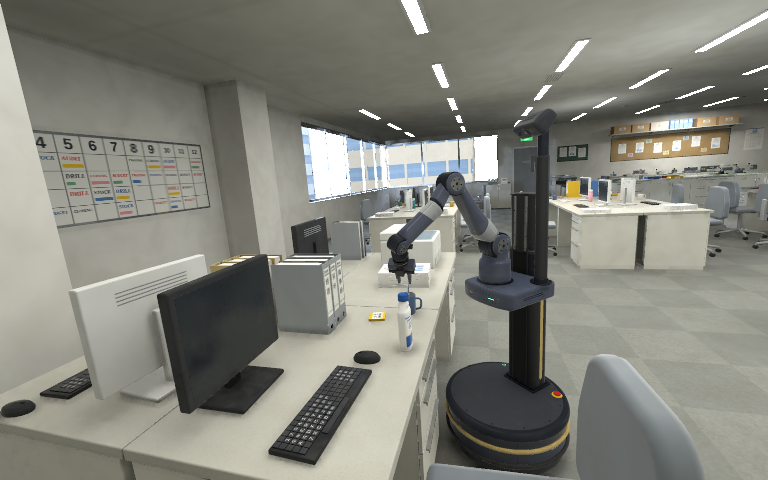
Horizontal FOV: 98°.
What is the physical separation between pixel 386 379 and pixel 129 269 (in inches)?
135.40

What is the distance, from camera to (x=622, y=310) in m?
3.097

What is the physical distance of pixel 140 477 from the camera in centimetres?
87.0

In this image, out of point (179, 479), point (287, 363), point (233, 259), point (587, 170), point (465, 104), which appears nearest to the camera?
point (179, 479)

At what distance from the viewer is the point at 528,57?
4117 millimetres

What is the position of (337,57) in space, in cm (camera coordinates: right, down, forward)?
(-50.9, -199.7, 366.5)

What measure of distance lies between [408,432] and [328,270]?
2.293ft

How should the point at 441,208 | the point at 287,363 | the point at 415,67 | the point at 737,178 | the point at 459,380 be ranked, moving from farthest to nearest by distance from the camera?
the point at 737,178, the point at 415,67, the point at 459,380, the point at 441,208, the point at 287,363

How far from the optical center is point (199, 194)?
165.11 inches

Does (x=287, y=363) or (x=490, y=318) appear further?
(x=490, y=318)

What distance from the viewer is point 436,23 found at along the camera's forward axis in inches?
118.30

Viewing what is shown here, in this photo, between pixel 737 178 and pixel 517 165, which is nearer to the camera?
pixel 737 178

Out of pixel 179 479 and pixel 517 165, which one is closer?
pixel 179 479

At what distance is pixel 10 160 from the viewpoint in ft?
4.390

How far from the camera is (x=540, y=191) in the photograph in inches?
54.67

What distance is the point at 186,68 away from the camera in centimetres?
367.5

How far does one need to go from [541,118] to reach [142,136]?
3.908 metres

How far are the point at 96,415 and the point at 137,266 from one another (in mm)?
2969

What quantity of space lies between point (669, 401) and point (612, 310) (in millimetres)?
1335

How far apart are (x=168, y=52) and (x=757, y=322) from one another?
568.3cm

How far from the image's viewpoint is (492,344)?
265.8 centimetres

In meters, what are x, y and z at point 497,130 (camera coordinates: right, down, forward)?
(3.876, -3.739, 11.439)

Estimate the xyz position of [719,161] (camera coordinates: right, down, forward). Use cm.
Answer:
(998.7, -233.7, 997.2)
